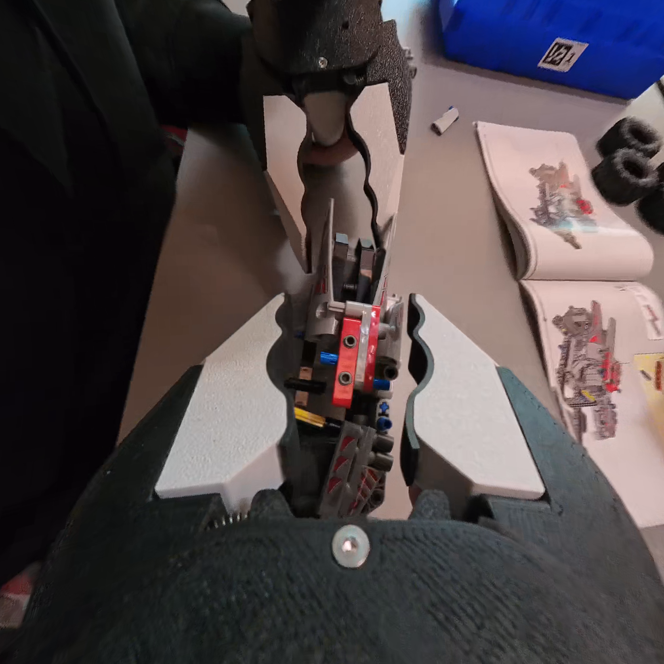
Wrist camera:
Looking at this photo, is point (158, 26) farther from the camera than the bin at (579, 14)? Answer: Nope.
What's the z-distance of the tyres at (653, 186) from the camera, in centimeters? Leave out the unit. Answer: 30.1
Pick the nearer of point (21, 29) and point (100, 49). Answer: point (21, 29)
What distance is point (655, 498) from the camera at, in centimeters? Leave out the unit. Answer: 22.1
Tell me if point (655, 125) is beyond 20cm from the camera. Answer: Yep.
Give the depth of point (648, 113) relative to the camera. I need it in centimeters. Leave out the unit. Answer: 38.3
